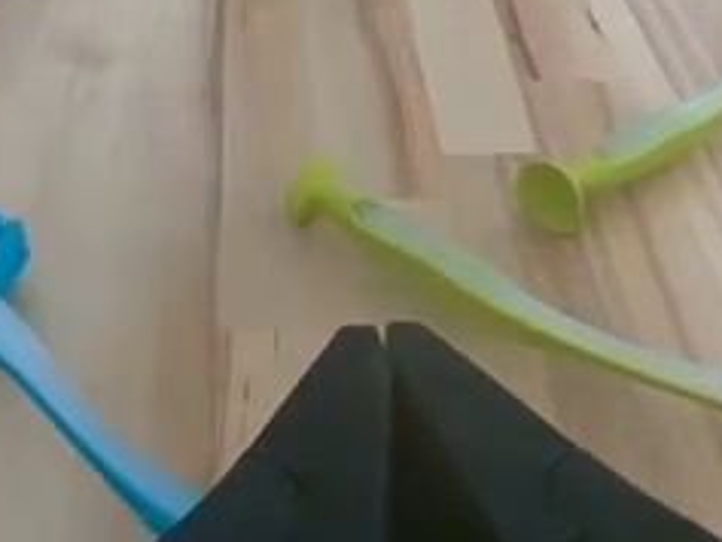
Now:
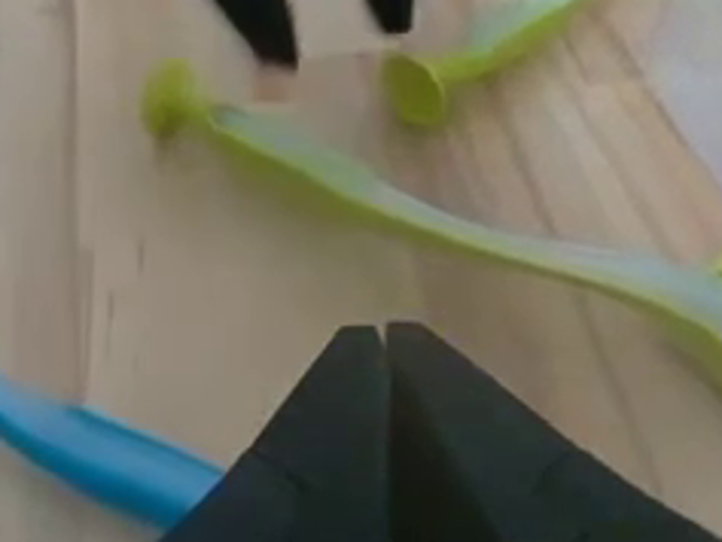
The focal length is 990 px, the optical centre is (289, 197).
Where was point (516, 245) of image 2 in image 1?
[654, 363]
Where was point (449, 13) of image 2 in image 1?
[587, 119]
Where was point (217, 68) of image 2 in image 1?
[357, 161]
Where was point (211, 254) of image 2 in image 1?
hidden
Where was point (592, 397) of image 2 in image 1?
out of view
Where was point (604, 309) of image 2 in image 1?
out of view
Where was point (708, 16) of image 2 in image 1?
out of view
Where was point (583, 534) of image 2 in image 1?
on the gripper
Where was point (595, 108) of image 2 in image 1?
out of view
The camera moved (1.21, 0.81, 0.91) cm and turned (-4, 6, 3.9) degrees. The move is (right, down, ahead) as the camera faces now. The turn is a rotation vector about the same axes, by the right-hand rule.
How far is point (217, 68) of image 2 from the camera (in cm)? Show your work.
In image 1: (357, 161)
Lens distortion: small
Corrected for the turn = (357, 161) rotated by (4, -6, -3.9) degrees = (248, 91)
Parallax in x = 248 - 217 = 31 px
Pixels from centre = 248 - 289 = -41 px
Depth = (focal length * move right - pixels from centre * move ahead) / parallax = (990 * 1.21 - (-41) * 0.91) / 31 = (1197.9 - (-37.31)) / 31 = 1235.21 / 31 = 39.8 cm
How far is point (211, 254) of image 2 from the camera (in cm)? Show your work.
In image 1: hidden, so can't triangulate
Estimated depth ≈ 33.5 cm
